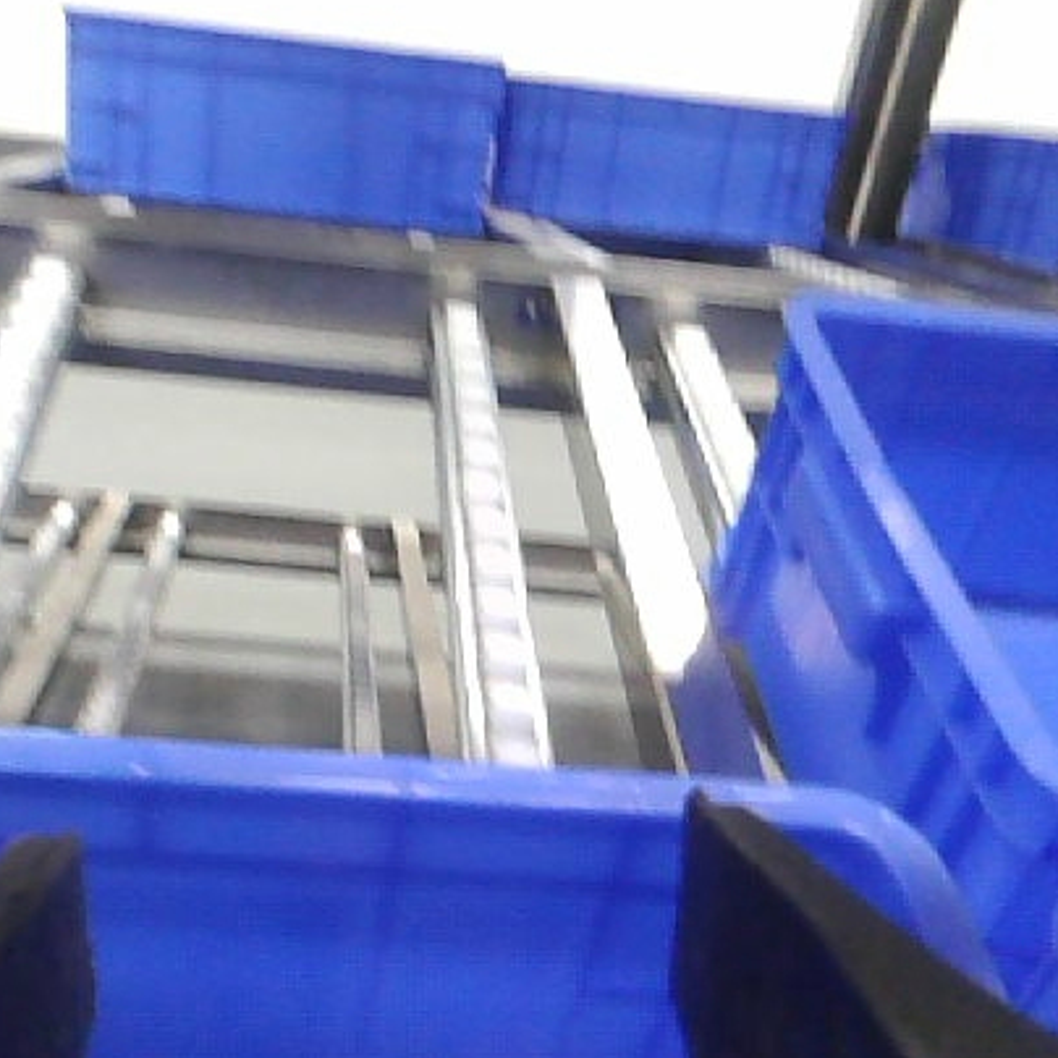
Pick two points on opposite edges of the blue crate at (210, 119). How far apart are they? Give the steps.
Real size: about 41.6 cm
Opposite edges: (69, 100), (490, 152)
Apparent size = sqrt((490 - 69)^2 + (152 - 100)^2) = 424 px
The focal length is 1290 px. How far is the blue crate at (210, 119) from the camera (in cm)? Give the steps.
Distance from the camera = focal length * real size / apparent size = 1290 * 41.6 / 424 = 126.6 cm
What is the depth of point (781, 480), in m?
0.604
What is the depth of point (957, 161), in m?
1.685
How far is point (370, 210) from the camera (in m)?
1.315
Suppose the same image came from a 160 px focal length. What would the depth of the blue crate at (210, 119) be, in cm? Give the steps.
Distance from the camera = focal length * real size / apparent size = 160 * 41.6 / 424 = 15.7 cm
